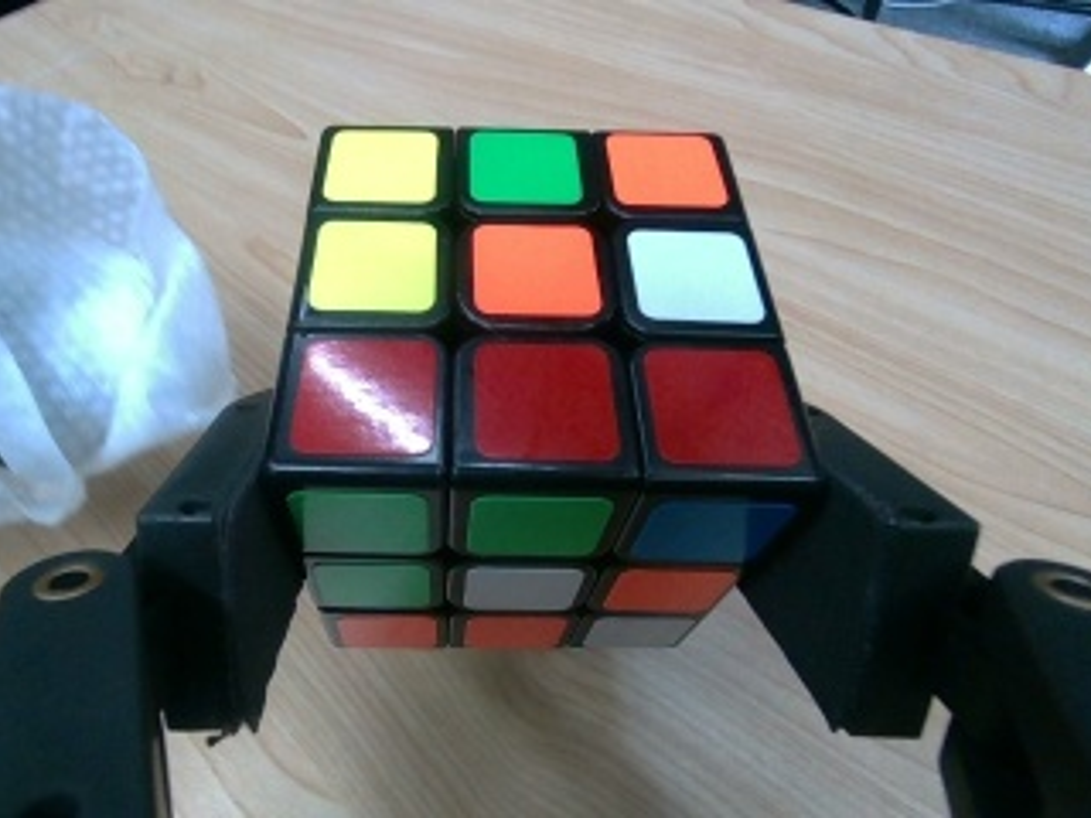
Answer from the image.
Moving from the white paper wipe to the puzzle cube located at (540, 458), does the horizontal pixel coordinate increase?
Yes.
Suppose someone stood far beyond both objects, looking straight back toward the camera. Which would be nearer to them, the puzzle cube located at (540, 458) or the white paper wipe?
The white paper wipe.
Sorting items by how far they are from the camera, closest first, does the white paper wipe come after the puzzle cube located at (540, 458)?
Yes.
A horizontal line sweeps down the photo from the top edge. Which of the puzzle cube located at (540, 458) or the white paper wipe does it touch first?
The white paper wipe.
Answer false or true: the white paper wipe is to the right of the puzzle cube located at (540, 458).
False.
